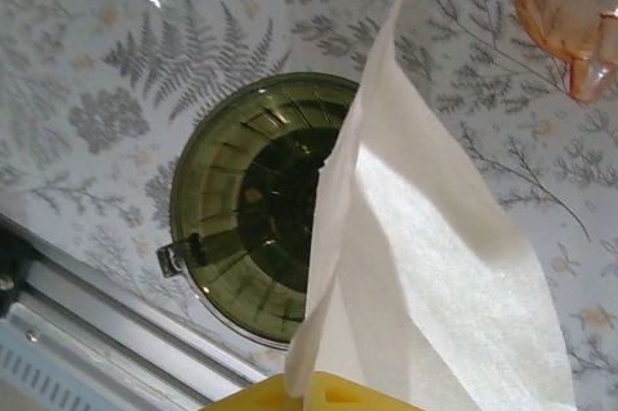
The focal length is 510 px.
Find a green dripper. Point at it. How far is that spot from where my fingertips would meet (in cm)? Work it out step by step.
Where the fingertips would meet: pixel (301, 396), depth ≈ 9.3 cm
Green dripper: pixel (247, 205), depth ≈ 23.3 cm
Forward = object depth - fingertip depth = 23.3 - 9.3 = 14.0 cm
Right of the fingertips ≈ -2.3 cm
Down from the fingertips ≈ -3.5 cm
Straight-line distance = √(forward² + right² + down²) = √(14.0² + (-2.3)² + (-3.5)²) = 14.6 cm
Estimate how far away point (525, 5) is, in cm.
32.4
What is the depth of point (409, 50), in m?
0.347
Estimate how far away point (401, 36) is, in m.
0.349
